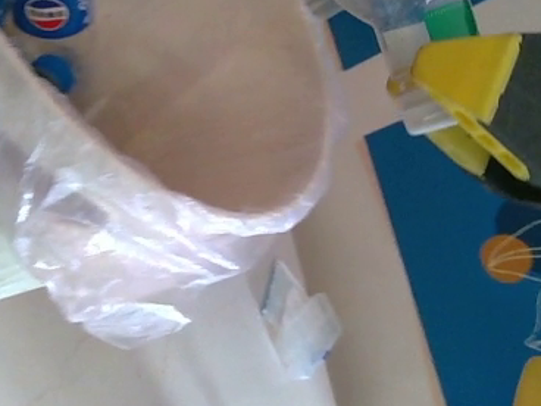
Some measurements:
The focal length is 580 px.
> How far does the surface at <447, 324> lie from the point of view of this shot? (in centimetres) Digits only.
80.1
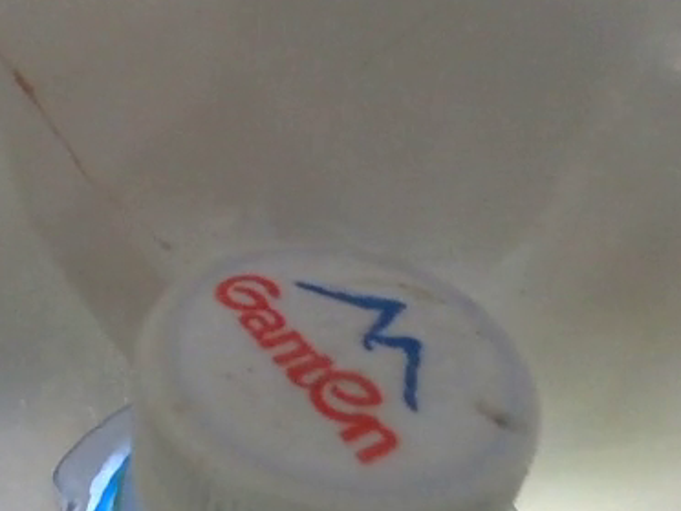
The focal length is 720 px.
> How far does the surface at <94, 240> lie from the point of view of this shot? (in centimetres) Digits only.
8.4
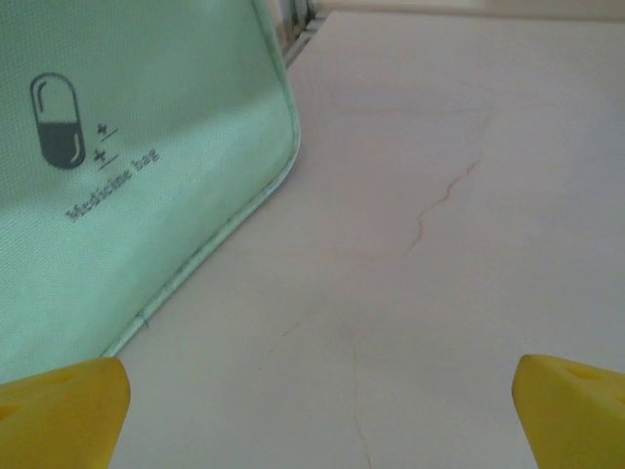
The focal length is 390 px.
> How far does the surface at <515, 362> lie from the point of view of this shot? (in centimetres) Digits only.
20.1
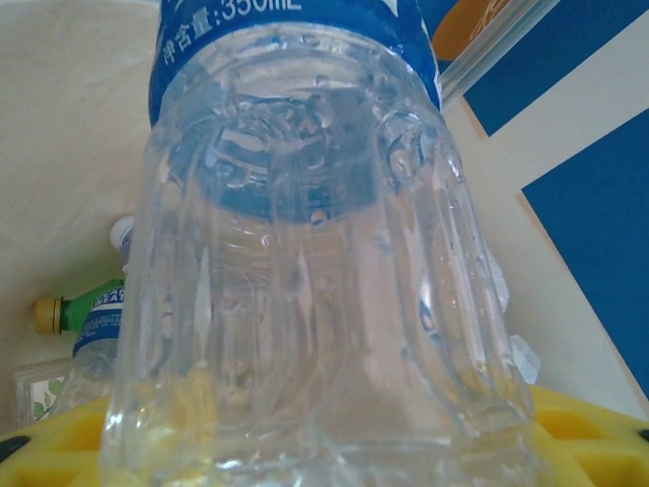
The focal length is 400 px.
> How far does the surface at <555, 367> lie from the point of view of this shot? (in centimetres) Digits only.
67.4
